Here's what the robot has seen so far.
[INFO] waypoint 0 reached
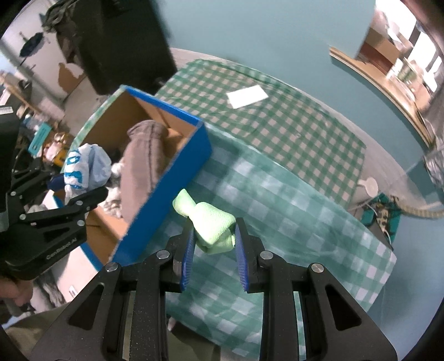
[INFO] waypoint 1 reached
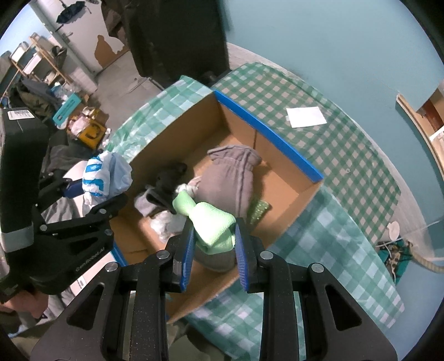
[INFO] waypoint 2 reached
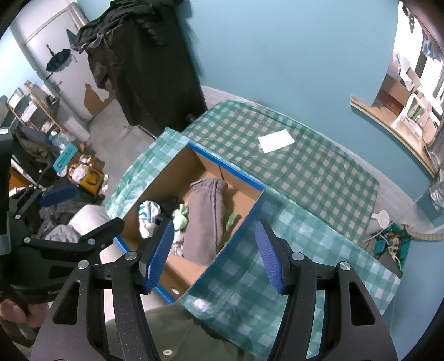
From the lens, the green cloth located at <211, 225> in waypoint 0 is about 106 millimetres away.
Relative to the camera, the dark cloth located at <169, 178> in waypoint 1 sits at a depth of 291 millimetres.
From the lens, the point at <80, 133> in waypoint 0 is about 414 millimetres away.
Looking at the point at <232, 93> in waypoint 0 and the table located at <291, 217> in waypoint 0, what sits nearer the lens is the table located at <291, 217> in waypoint 0.
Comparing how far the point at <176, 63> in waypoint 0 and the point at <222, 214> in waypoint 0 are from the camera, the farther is the point at <176, 63> in waypoint 0.
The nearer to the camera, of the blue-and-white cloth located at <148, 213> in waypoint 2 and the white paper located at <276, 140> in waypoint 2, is the blue-and-white cloth.
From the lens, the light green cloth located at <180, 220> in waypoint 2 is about 384 millimetres away.
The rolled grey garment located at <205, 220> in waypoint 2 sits 380 millimetres from the camera.
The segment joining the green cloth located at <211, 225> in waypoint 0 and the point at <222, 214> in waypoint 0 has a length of 11 millimetres.
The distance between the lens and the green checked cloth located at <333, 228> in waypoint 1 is 268 millimetres.
